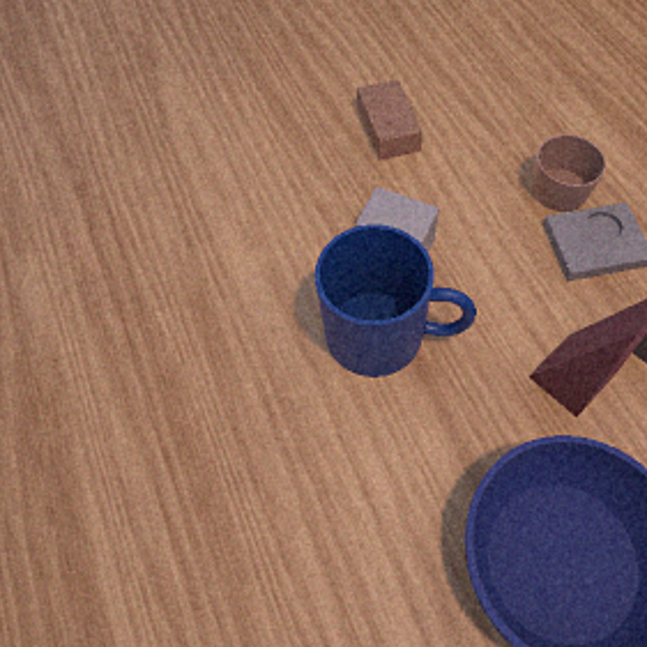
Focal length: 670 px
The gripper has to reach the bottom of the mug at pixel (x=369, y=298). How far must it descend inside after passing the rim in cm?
9

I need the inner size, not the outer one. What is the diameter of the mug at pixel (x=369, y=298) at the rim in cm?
7

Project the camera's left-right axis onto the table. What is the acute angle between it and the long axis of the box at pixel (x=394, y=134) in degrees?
75

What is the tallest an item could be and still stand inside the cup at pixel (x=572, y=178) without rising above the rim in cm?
4

